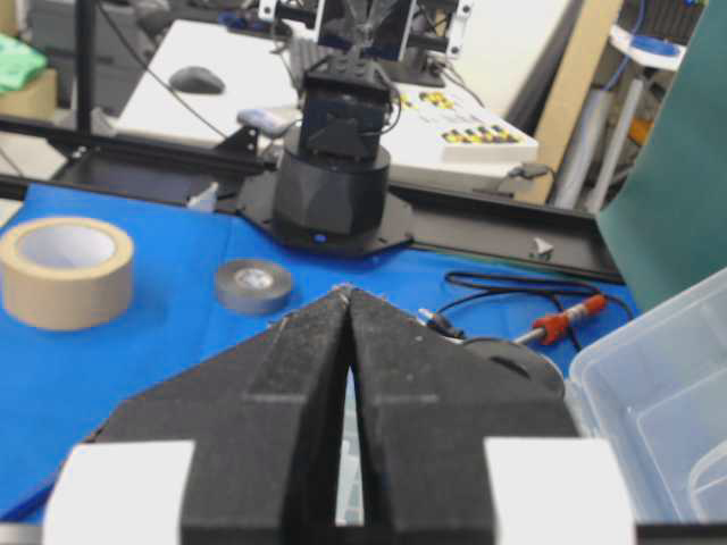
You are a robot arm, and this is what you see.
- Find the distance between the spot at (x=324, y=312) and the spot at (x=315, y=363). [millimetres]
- Roughly 30 mm.
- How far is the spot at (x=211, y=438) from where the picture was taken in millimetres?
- Roughly 83 mm.
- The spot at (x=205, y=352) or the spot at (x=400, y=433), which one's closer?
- The spot at (x=400, y=433).
